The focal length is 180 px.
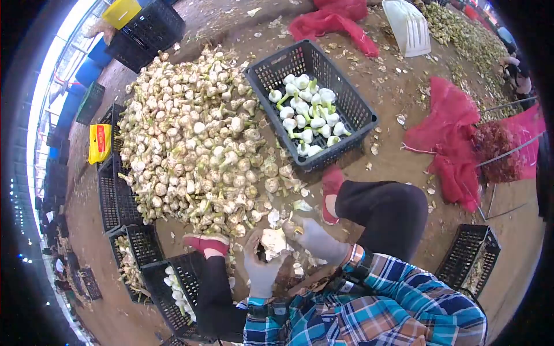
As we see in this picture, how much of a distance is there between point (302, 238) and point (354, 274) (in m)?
0.139

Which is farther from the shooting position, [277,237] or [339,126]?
[339,126]

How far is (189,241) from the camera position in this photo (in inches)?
31.37

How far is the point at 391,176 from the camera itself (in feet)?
2.202

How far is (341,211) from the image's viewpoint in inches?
21.57

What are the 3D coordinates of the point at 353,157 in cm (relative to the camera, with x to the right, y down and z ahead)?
(31.0, -8.5, 70.9)

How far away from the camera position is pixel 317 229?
1.190 feet

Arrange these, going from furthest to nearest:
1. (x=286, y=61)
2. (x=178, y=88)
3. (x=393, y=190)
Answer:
(x=178, y=88) > (x=286, y=61) > (x=393, y=190)

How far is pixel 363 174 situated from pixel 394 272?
48.8 cm

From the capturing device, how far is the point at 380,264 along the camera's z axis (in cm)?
29.3

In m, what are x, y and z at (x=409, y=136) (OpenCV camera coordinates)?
(0.619, -0.195, 0.670)

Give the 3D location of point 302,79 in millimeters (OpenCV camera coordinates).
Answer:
(93, -420, 675)

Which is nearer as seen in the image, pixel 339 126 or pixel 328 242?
pixel 328 242

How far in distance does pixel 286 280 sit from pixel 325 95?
79.7 cm

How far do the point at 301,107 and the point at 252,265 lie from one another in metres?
0.599

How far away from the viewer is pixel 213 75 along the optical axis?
31.56 inches

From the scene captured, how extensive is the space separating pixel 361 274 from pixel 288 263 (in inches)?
17.82

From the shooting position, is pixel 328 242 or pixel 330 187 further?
pixel 330 187

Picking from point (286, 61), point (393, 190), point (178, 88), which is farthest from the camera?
point (178, 88)

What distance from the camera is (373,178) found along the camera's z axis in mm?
686

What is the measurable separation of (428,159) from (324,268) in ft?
2.334

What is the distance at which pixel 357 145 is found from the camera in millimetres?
697

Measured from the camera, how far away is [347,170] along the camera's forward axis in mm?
715
